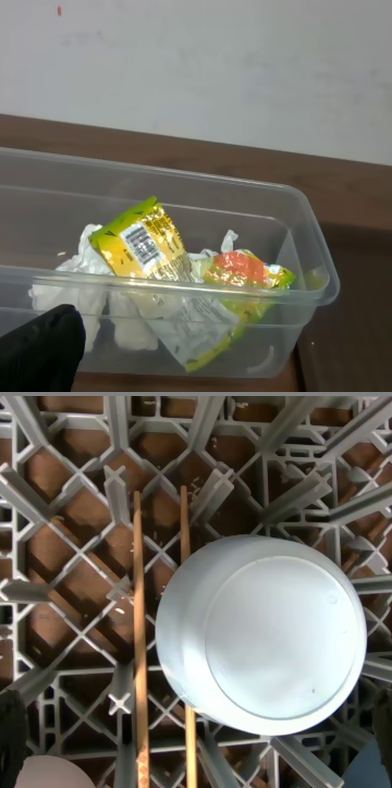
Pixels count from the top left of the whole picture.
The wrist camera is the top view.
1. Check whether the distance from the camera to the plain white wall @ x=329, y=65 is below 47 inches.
Yes
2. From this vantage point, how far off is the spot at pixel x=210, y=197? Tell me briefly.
I'd estimate 12.4 inches.
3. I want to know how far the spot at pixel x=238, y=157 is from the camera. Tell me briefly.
It's about 22.7 inches away.
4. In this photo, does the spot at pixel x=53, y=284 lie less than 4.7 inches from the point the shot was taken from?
No
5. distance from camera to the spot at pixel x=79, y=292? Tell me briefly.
I'd say 8.0 inches.
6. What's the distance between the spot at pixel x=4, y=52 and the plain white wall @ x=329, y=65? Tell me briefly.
It comes to 19.4 inches.
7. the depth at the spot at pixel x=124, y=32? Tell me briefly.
About 21.2 inches.
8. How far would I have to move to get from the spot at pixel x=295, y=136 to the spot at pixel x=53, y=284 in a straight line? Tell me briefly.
It comes to 19.6 inches.
